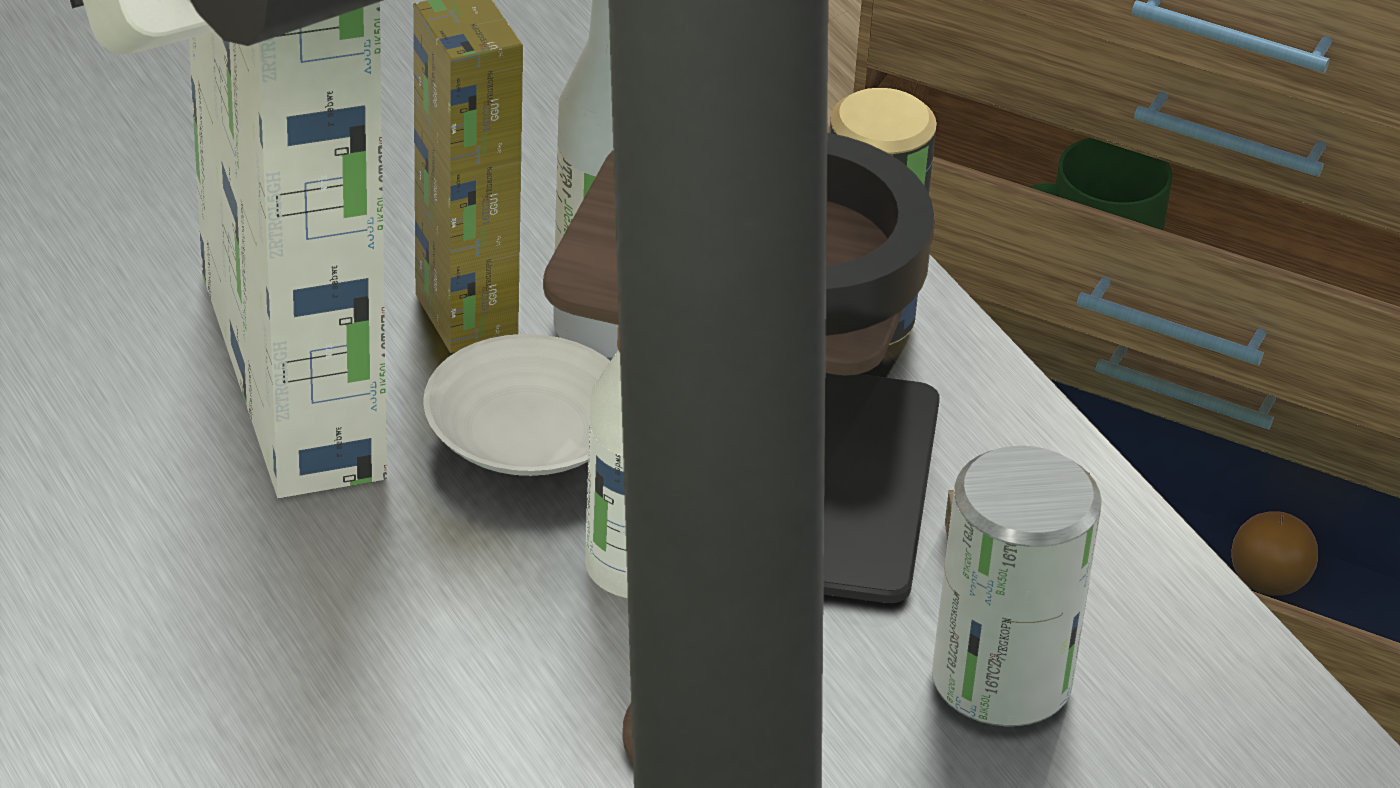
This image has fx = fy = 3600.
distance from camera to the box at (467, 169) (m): 1.78
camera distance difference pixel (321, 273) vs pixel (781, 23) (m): 0.60
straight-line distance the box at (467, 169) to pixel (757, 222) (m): 0.68
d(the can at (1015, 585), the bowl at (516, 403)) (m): 0.33
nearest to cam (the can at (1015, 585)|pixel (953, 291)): can at (1015, 585)
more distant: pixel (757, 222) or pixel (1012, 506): pixel (1012, 506)
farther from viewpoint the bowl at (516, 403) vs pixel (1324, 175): pixel (1324, 175)
